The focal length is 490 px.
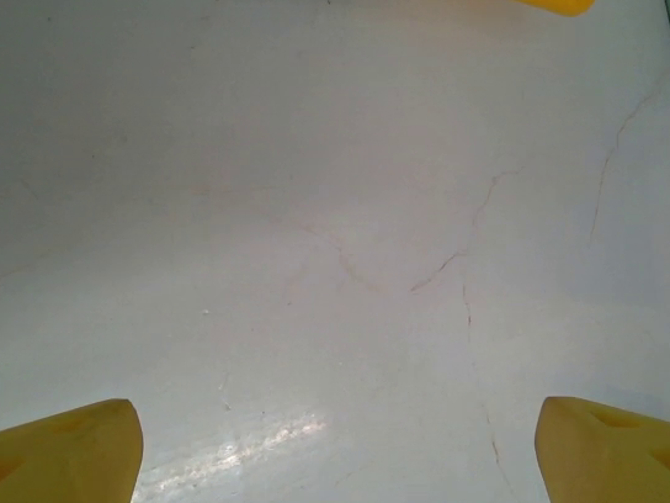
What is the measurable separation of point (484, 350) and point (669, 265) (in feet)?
0.747

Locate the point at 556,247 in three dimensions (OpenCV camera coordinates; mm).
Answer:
(134, -3, 294)

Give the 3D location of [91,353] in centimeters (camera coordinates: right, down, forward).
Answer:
(-7.7, 3.2, 15.2)

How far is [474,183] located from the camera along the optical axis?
25.3 cm

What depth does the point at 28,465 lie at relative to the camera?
0.222ft

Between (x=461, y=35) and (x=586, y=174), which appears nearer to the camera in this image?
(x=461, y=35)

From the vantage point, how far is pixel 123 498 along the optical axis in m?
0.089

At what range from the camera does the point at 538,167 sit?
28.4 centimetres

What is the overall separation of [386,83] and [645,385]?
1.018ft

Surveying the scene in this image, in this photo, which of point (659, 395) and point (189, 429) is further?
point (659, 395)

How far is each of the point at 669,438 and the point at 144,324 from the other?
14.4cm

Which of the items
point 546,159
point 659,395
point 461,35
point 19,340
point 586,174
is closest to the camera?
point 19,340

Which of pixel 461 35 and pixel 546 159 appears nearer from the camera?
pixel 461 35

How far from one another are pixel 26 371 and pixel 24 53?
0.308ft

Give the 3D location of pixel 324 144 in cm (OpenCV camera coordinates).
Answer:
(-0.4, -4.4, 20.0)

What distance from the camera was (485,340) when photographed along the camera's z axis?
25.9cm

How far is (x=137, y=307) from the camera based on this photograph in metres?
0.159

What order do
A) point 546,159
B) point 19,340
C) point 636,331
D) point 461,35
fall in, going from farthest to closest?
point 636,331, point 546,159, point 461,35, point 19,340

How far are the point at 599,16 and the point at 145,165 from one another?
31.7 centimetres

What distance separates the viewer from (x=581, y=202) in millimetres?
311

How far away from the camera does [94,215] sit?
0.151 m

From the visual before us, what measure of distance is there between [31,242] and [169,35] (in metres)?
0.082

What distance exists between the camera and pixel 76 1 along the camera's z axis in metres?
0.147
